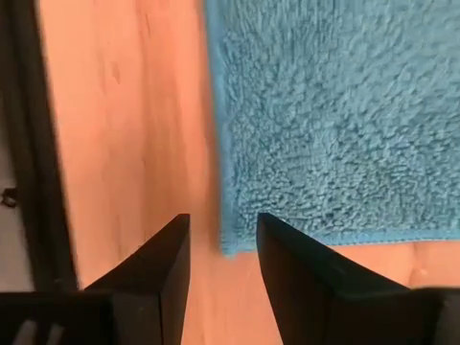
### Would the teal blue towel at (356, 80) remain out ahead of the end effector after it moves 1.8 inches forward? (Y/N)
N

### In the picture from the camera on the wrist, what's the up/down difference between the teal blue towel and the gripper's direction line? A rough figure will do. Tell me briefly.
Looks like 2 inches up.

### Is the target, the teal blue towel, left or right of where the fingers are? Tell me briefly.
Right!

